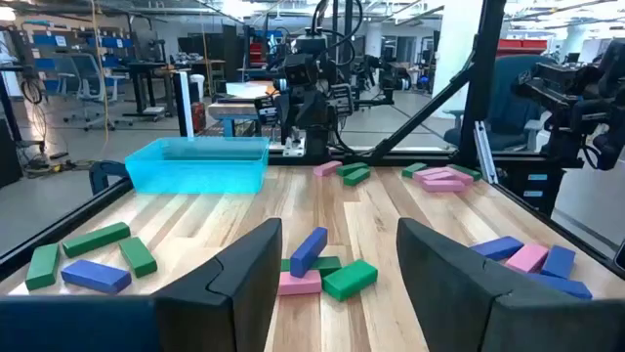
Farther from the gripper's fingertips: the purple block at (88, 274) or the green block at (113, 233)?
The green block.
Quick one: is the gripper right or left of the pink block at (525, 260) in the frame?
Left.
Seen from the wrist camera, is moving the slim purple-blue rectangular block at (307, 253) toward the green block at (113, 233) a move to the right or to the left?
Left.
After a forward step of 13 centimetres, would the gripper's fingertips sit beyond the slim purple-blue rectangular block at (307, 253)?
No.
